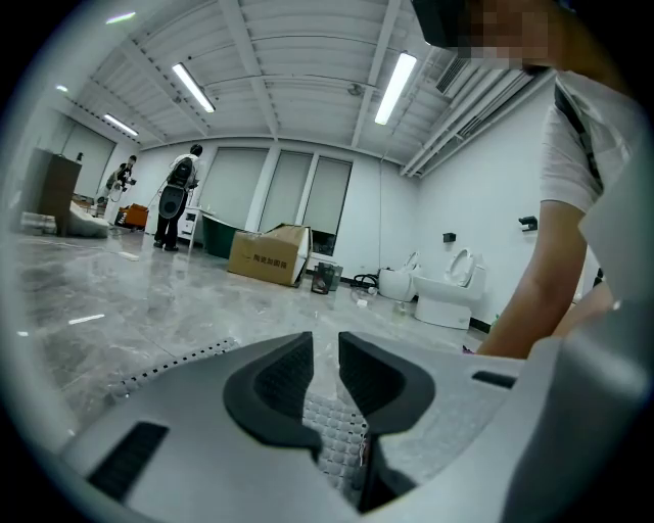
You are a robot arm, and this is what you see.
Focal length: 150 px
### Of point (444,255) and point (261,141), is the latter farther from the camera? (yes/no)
Yes.

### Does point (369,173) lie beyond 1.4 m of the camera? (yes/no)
Yes.

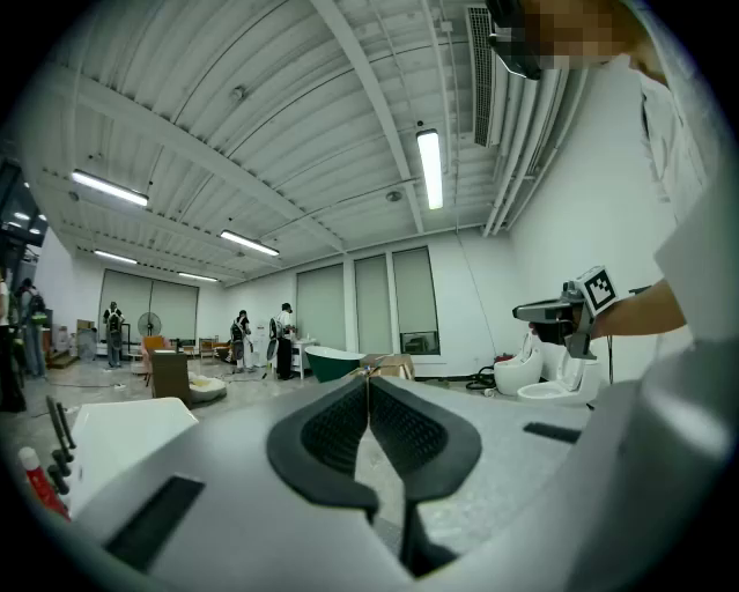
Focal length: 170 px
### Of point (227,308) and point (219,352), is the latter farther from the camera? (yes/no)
No.

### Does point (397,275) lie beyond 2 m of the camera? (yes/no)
Yes.

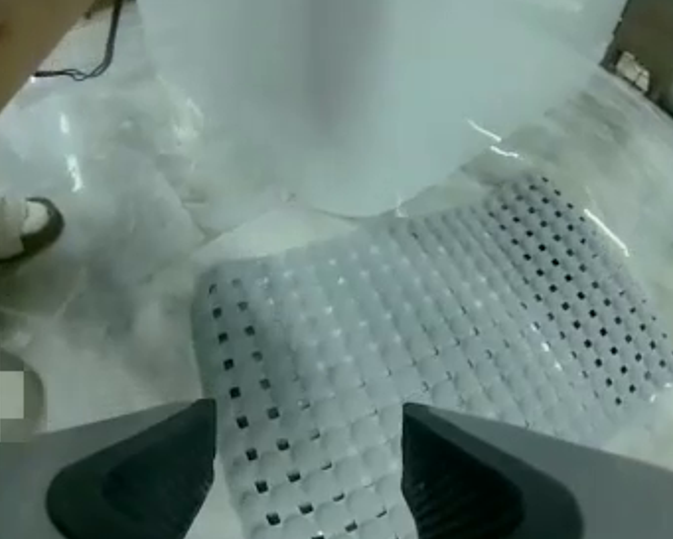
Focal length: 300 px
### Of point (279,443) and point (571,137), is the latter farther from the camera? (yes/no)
Yes.

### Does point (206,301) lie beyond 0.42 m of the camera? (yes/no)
No.

